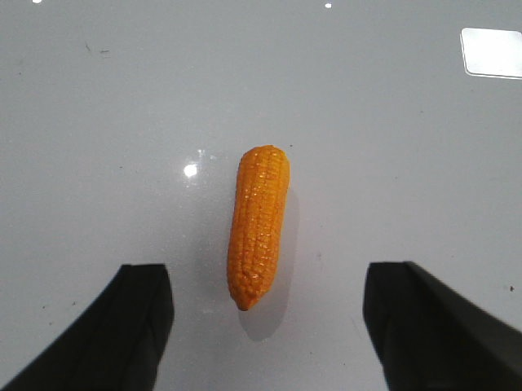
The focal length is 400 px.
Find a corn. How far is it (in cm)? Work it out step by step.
Position in the image: (263, 173)
Edge pixels: (246, 309), (267, 145)
Size in the image = sqrt((267 - 246)^2 + (309 - 145)^2) = 165 px
Physical size: about 13.2 cm
Depth = focal length * physical size / size in the image = 400 * 13.2 / 165 = 32.0 cm
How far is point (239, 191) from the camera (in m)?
0.323
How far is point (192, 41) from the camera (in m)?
0.458
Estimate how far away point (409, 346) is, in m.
0.084
